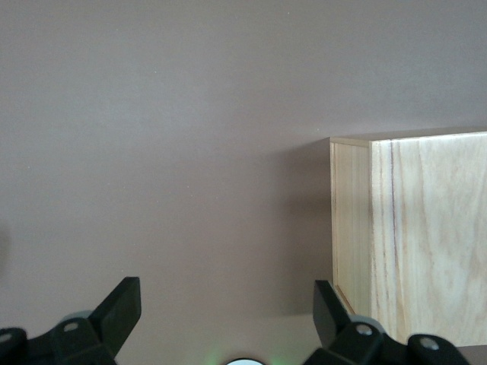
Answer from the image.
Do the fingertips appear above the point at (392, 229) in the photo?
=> no
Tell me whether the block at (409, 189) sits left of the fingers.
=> no
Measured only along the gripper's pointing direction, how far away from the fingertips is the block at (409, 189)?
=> roughly 263 mm
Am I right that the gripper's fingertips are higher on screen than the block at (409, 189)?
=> no
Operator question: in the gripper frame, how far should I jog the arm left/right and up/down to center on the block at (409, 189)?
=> right: 246 mm, up: 34 mm
